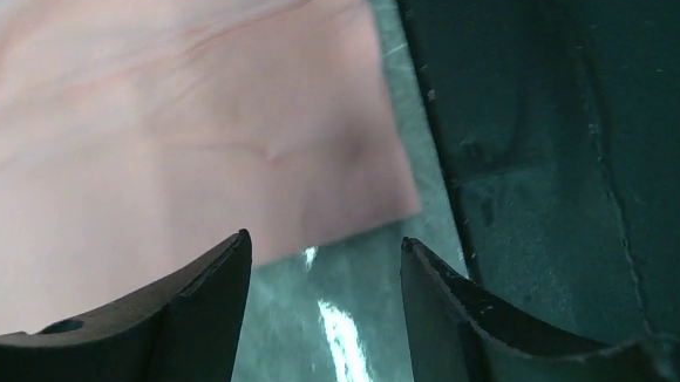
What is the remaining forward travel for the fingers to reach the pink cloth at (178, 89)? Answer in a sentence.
Looking down the gripper's axis, the fingertips are behind the pink cloth at (178, 89) by 98 millimetres.
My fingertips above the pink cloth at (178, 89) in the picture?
No.
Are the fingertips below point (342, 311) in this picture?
No.
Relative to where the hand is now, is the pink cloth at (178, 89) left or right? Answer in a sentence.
Aligning the TCP with the pink cloth at (178, 89) requires a shift to the left.
